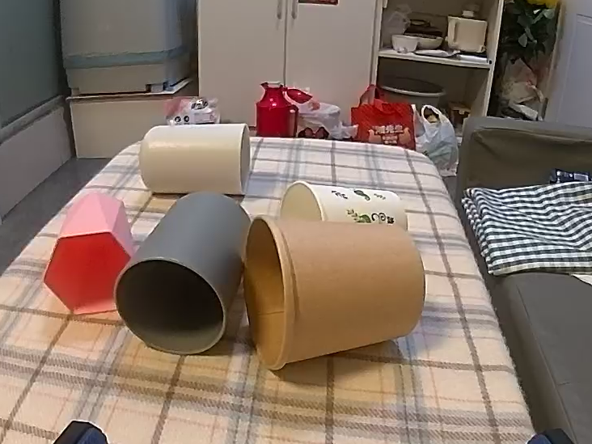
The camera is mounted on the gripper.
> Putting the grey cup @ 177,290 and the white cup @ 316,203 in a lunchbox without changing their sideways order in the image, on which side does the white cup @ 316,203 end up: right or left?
right
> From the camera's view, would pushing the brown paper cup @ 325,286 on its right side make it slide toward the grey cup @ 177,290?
yes
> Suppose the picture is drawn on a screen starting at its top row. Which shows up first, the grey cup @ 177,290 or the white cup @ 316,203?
the white cup
